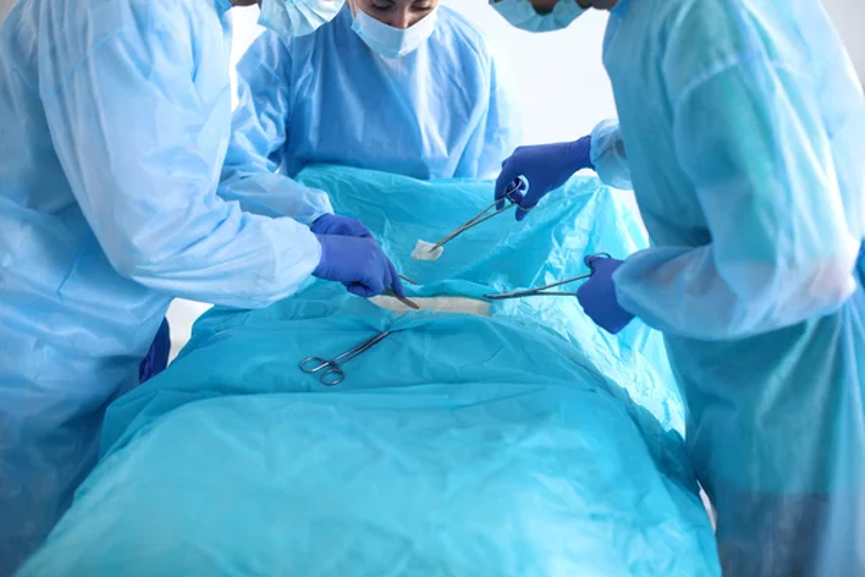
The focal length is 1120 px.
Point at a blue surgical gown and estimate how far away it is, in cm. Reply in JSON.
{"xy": [372, 104], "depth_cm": 189.9}
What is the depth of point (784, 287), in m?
1.134
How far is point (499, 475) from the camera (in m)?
1.218
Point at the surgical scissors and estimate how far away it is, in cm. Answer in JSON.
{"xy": [551, 286], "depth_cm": 154.8}
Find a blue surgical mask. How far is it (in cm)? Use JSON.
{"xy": [394, 35], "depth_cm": 177.8}
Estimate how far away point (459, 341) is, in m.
1.456
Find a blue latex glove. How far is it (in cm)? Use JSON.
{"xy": [542, 170], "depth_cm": 170.5}
